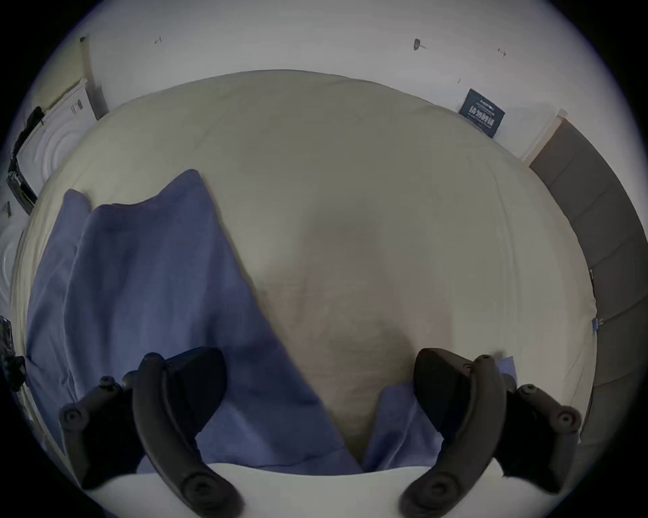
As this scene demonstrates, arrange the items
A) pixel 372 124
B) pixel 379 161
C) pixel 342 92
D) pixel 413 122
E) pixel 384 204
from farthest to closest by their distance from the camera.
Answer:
pixel 342 92
pixel 413 122
pixel 372 124
pixel 379 161
pixel 384 204

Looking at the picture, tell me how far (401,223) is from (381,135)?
0.434 ft

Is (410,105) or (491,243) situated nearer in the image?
(491,243)

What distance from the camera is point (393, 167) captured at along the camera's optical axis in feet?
0.55

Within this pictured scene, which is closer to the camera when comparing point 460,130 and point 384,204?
point 384,204

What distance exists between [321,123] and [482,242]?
21.7 centimetres

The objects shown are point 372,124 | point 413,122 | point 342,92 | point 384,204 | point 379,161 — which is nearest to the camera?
point 384,204

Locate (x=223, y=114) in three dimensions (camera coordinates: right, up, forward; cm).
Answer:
(-13.9, 20.0, 19.0)

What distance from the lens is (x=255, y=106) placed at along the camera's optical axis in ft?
0.67

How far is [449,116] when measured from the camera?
336 millimetres

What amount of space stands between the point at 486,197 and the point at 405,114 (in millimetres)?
204

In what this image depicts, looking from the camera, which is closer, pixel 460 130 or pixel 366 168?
pixel 366 168

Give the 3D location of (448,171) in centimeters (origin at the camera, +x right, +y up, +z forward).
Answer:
(15.0, 10.6, 18.4)

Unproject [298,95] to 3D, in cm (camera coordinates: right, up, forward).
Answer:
(-4.2, 26.6, 23.5)

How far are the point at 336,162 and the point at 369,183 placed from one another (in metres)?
0.04

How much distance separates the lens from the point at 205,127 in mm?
176

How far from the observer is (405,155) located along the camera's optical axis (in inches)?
7.10

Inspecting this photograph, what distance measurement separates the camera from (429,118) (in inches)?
10.90

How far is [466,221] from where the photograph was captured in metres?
0.15

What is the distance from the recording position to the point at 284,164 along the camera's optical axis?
154mm

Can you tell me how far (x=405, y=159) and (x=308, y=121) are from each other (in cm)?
12.0

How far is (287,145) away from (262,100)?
15.1 cm

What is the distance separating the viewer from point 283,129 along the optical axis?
17.7 cm
